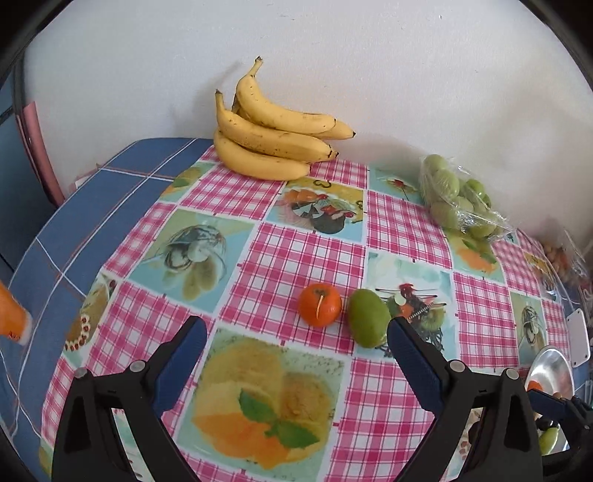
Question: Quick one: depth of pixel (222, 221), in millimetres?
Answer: 263 millimetres.

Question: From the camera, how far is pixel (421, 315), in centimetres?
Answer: 20.6 centimetres.

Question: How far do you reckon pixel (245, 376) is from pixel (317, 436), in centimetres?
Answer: 7.8 centimetres.

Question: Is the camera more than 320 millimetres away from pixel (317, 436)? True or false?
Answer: False.

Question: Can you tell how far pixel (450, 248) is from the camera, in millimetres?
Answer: 266 millimetres.

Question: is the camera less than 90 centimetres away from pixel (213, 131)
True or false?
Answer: True.

